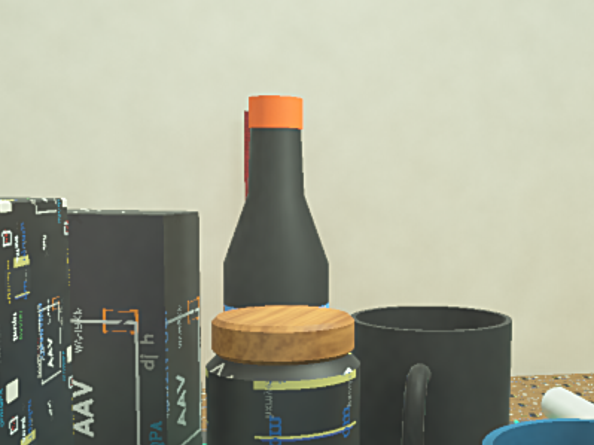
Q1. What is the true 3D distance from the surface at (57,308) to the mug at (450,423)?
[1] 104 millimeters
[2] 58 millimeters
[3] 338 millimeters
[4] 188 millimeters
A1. 4

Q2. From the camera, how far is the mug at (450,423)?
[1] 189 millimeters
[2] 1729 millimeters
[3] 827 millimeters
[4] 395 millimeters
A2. 4

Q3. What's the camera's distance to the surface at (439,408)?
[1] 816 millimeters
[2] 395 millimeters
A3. 2

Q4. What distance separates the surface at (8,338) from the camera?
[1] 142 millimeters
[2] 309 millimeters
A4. 2

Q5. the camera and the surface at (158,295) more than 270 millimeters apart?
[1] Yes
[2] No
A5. 1

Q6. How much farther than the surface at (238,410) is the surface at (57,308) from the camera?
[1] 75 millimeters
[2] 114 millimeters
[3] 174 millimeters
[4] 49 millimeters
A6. 4

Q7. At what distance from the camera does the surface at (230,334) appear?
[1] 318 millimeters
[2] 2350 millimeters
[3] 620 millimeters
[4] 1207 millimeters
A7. 1

